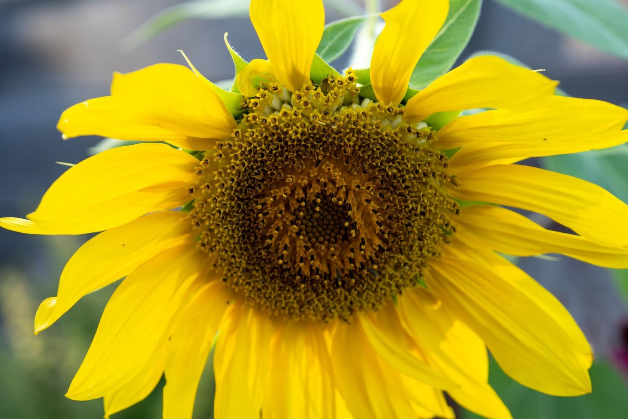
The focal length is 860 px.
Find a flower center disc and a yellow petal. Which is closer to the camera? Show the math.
Flower center disc: pixel (322, 203), depth: about 33.2 cm
Yellow petal: pixel (151, 108), depth: about 29.0 cm
Comparison: 29.0 < 33.2
Closer: yellow petal
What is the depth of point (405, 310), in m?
0.36
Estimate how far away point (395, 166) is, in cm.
32.7
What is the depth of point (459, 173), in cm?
33.2
